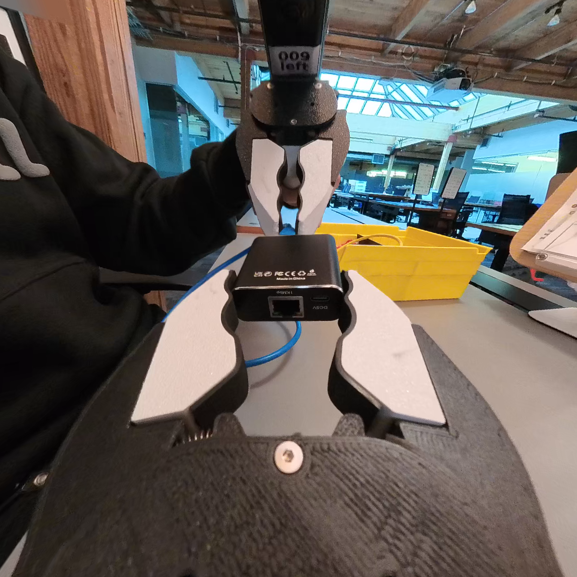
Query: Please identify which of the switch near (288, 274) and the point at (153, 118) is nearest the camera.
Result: the switch near (288, 274)
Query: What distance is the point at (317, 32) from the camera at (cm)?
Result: about 16.5 cm
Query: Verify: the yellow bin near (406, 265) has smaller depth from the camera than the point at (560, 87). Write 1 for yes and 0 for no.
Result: 1
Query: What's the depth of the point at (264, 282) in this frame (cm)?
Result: about 11.2 cm
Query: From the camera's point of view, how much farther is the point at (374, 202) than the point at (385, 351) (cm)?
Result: about 373.9 cm
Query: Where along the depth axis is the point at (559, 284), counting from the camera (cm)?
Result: about 277.0 cm
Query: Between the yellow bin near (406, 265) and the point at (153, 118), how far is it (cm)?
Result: about 619.0 cm
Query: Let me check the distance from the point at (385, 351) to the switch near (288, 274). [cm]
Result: about 5.5 cm
